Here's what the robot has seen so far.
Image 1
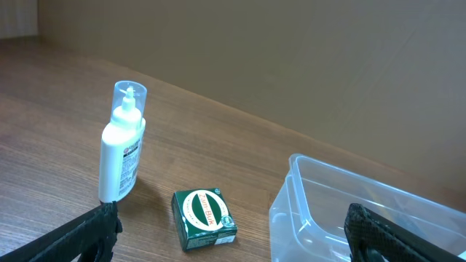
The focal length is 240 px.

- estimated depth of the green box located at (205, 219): 0.265 m
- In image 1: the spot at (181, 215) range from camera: 0.262 m
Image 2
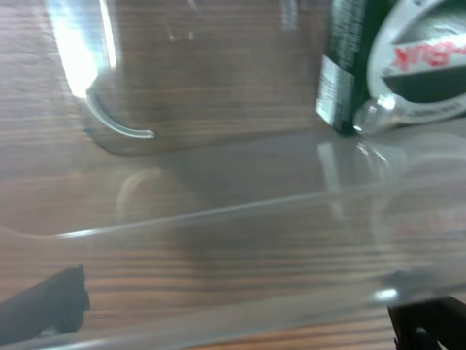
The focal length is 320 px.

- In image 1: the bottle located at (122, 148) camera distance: 0.232 m
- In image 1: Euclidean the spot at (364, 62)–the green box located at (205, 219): 0.504 m
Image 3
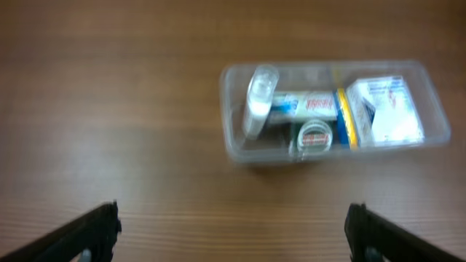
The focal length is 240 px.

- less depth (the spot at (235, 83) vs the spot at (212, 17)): The spot at (235, 83)
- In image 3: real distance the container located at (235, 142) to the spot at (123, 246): 0.225 m
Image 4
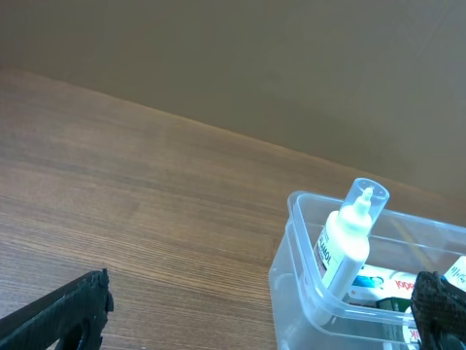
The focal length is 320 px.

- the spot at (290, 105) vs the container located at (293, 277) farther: The spot at (290, 105)
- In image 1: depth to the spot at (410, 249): 0.062 m
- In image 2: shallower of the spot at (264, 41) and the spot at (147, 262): The spot at (264, 41)
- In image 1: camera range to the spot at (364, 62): 0.540 m
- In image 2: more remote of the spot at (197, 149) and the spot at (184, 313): The spot at (184, 313)
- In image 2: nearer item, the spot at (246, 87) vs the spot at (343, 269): The spot at (246, 87)
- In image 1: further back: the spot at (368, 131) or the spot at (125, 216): The spot at (368, 131)
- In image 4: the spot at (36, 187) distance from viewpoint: 0.355 m
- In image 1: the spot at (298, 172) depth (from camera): 0.269 m
